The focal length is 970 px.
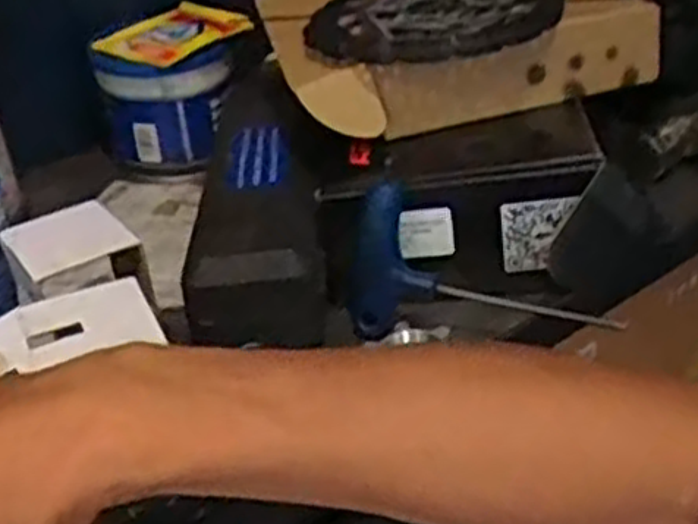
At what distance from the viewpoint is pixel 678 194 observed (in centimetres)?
66.7

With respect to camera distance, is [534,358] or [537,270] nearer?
[534,358]

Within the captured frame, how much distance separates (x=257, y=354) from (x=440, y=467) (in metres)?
0.08

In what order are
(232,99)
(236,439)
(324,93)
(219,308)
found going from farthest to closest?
(232,99) → (324,93) → (219,308) → (236,439)

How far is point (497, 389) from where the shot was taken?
360 mm

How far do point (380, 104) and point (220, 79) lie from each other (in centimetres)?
20.4

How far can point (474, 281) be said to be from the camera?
1.811 feet

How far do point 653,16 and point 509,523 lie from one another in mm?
341

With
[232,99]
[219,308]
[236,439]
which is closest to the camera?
[236,439]

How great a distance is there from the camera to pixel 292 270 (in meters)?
0.49

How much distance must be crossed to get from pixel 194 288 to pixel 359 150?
135mm

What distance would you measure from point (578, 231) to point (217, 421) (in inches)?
10.84

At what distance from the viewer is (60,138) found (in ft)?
2.53

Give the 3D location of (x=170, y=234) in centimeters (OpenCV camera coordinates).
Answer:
(-11.7, -1.8, 64.1)

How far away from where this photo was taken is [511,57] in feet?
1.83

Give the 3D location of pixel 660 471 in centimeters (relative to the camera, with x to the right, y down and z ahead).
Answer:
(11.5, 7.7, 35.1)

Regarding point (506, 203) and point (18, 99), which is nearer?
point (506, 203)

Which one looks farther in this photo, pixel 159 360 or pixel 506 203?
pixel 506 203

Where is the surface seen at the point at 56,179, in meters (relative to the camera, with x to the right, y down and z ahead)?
(-0.223, -0.063, 0.749)

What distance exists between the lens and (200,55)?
2.302 ft

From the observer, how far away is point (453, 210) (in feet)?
1.76

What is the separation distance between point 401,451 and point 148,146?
431 mm

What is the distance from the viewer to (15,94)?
2.451 feet
